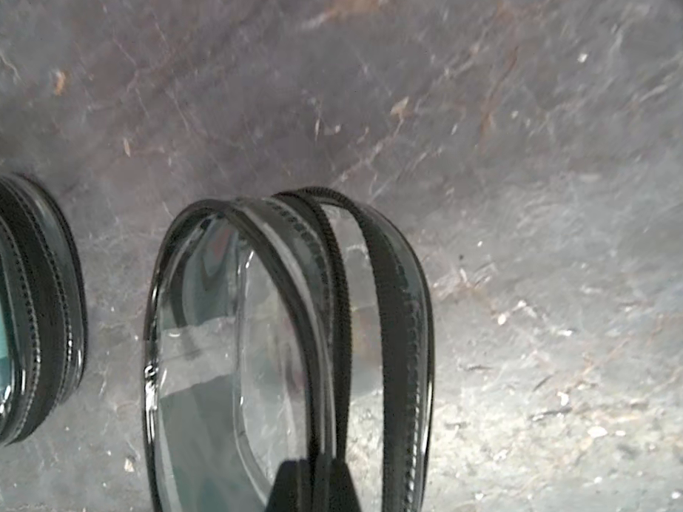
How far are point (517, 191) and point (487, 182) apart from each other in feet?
0.035

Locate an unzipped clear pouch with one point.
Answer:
(206, 333)

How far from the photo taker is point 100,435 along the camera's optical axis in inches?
8.77

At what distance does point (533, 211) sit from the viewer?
0.583 feet

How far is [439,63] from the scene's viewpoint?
17.3 cm

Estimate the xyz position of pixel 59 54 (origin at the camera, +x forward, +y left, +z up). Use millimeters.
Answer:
(193, 118, 79)

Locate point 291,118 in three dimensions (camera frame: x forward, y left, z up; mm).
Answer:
(184, 20, 50)

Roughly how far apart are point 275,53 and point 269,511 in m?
0.148

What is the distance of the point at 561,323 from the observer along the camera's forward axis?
0.183m

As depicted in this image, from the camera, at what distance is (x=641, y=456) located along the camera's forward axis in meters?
0.188

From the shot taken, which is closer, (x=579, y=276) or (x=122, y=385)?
(x=579, y=276)

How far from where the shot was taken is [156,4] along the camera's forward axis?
0.602 feet

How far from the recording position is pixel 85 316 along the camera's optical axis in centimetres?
21.3

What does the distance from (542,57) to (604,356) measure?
0.099 m

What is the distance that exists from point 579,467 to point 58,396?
0.676 feet

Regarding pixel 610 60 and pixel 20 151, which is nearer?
pixel 610 60

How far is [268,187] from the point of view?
0.624 feet

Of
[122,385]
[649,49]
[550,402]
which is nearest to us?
[649,49]
